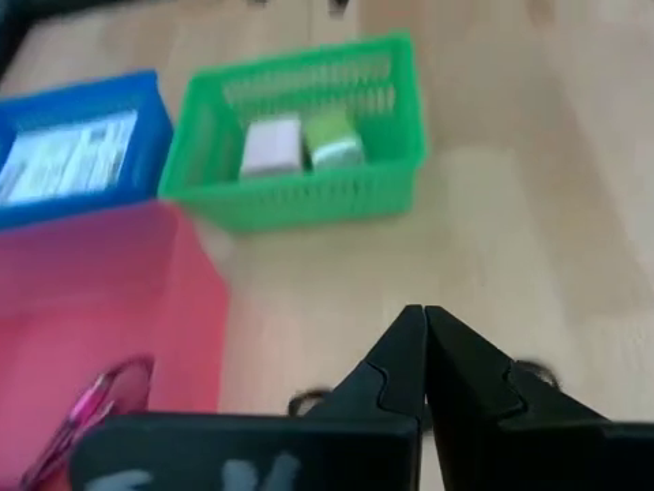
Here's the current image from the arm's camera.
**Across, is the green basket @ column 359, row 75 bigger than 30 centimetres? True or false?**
False.

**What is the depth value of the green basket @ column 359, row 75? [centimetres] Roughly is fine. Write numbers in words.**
Thirty centimetres.

